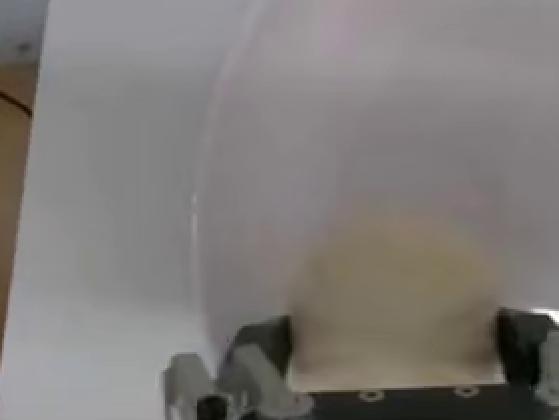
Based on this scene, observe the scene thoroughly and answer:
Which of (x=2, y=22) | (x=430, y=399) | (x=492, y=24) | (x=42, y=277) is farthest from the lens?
(x=2, y=22)

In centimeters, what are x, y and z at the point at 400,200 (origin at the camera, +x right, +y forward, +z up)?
(4.4, 23.5, 0.4)

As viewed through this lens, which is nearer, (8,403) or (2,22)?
(8,403)

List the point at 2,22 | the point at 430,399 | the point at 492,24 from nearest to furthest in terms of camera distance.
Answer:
the point at 430,399
the point at 492,24
the point at 2,22

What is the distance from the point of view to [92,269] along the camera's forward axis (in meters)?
0.255

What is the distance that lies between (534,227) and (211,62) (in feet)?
0.437

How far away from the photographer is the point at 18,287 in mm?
257

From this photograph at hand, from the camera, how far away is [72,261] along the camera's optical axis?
10.06 inches

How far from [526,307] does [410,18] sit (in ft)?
0.369

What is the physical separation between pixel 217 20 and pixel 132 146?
0.056m

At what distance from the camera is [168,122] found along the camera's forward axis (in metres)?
0.248

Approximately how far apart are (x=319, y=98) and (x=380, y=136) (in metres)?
0.026

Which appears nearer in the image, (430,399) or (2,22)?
(430,399)

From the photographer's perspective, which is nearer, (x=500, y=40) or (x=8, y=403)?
(x=500, y=40)

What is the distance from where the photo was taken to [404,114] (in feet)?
0.761

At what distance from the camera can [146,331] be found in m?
0.254

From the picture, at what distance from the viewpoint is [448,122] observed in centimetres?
23.1

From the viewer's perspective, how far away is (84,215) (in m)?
0.254

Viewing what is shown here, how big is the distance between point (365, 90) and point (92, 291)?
12.5 centimetres

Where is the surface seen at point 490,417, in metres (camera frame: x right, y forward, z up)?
(0.049, 0.150, -0.048)

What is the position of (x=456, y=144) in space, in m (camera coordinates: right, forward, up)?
(0.064, 0.232, 0.024)

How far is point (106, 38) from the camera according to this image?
0.816 feet

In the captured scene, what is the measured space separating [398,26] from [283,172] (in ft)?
0.215
